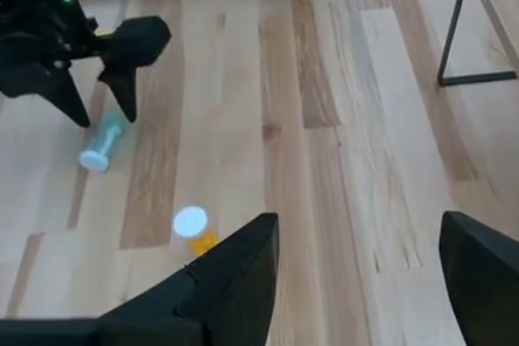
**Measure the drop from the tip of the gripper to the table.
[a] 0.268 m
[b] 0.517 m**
[a] 0.268 m

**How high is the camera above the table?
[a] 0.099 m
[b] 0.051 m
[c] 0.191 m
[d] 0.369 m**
[d] 0.369 m

